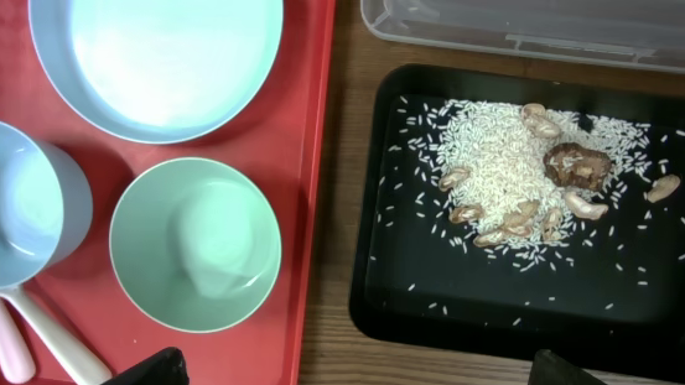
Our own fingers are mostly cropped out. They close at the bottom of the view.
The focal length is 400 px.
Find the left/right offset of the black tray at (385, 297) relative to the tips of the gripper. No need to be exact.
right by 2 centimeters
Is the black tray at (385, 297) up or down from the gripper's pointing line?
down
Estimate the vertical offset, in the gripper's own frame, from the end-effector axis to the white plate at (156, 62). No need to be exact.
up by 6 centimeters
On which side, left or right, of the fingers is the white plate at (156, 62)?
left
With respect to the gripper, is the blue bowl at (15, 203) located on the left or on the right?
left
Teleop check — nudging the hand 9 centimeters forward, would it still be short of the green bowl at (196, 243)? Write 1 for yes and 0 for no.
1
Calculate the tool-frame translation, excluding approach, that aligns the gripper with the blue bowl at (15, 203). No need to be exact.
left by 28 centimeters and down by 5 centimeters
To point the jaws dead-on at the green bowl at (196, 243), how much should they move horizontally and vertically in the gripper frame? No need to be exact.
left by 13 centimeters and down by 8 centimeters
